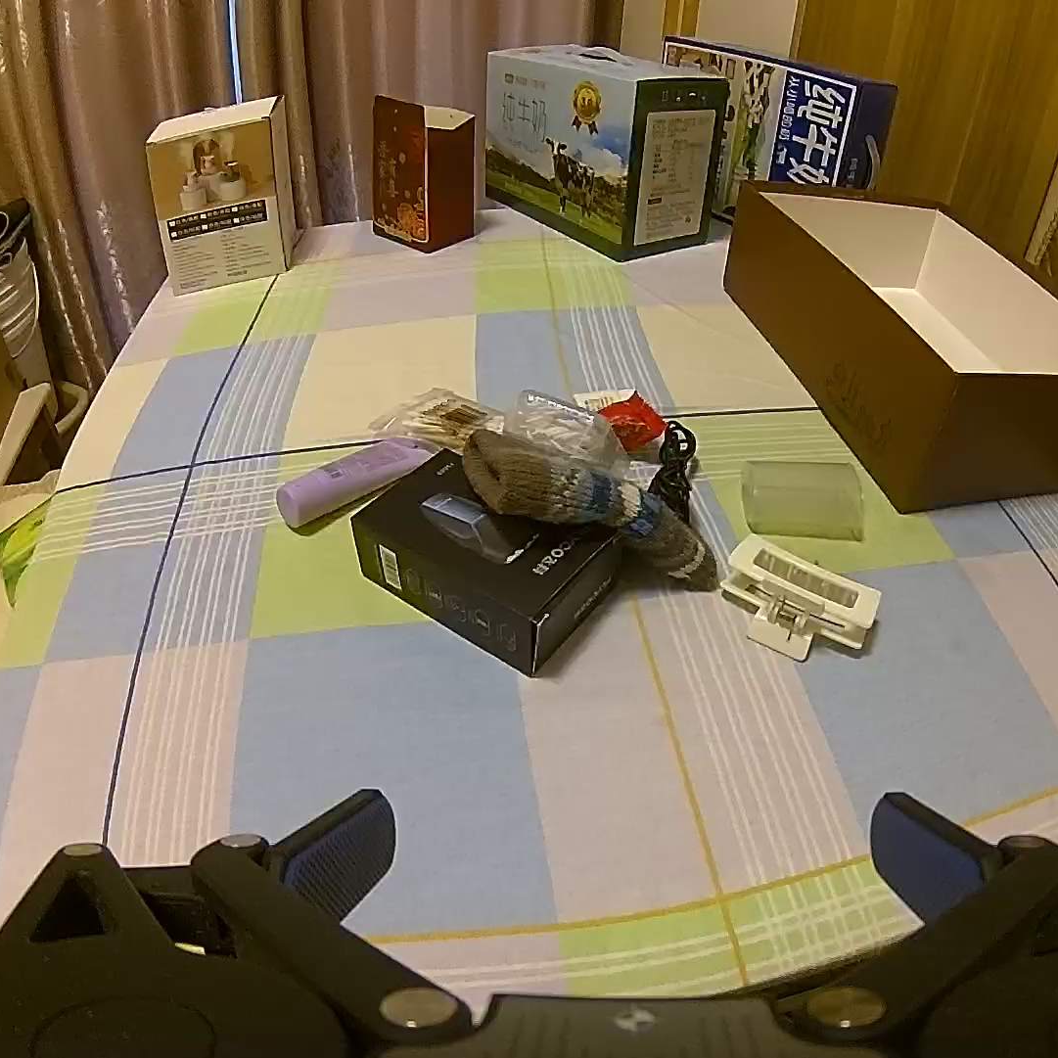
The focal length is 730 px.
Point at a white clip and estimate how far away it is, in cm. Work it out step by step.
Pixel: (801, 592)
Endpoints: (727, 575), (866, 640)
Size in pixels = √((866 − 727)² + (640 − 575)²) = 153 px
Real size ≈ 8.8 cm
Depth = focal length × real size / size in pixels = 730 × 8.8 / 153 = 42.0 cm
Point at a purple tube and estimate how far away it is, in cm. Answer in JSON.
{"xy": [350, 481], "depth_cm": 42.9}
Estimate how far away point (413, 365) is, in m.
0.544
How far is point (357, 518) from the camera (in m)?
0.373
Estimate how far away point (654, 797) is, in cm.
33.1
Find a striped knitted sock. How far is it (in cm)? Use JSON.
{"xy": [575, 488], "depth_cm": 34.8}
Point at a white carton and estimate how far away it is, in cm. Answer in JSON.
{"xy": [223, 197], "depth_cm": 54.9}
